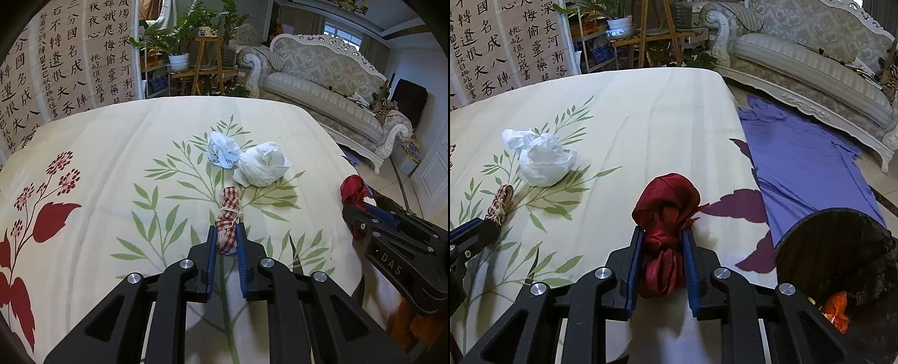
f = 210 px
measured depth of the knotted dark red cloth at pixel (665, 206) = 12 cm
the ornate sofa at pixel (818, 62) depth value = 101 cm
range to the purple sheet at pixel (800, 158) = 106 cm
the point at (677, 88) vs the point at (771, 191) nearer = the point at (677, 88)
true distance the knotted dark red cloth at pixel (665, 206) to the ornate sofa at pixel (818, 62) = 156 cm
